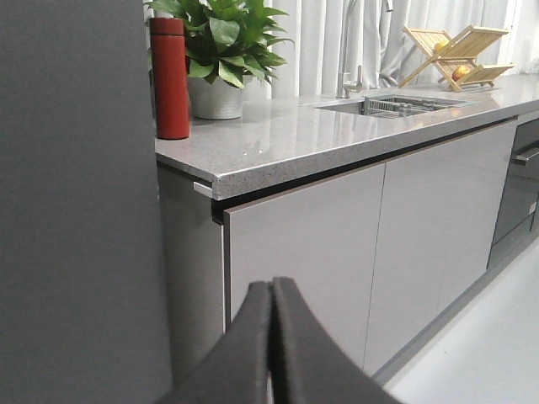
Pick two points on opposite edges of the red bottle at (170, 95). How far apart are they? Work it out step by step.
Actual size ≈ 24.4 cm
Endpoints: (166, 17), (173, 139)
Size in pixels = sqrt((173 - 166)^2 + (139 - 17)^2) = 122 px
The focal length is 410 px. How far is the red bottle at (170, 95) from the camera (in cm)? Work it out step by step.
Distance from the camera = focal length * actual size / size in pixels = 410 * 24.4 / 122 = 82.0 cm
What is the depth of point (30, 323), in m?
0.563
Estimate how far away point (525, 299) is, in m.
2.052
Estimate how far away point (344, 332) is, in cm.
113.4
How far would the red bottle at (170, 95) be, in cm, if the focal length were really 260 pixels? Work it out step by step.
Distance from the camera = focal length * actual size / size in pixels = 260 * 24.4 / 122 = 52.0 cm
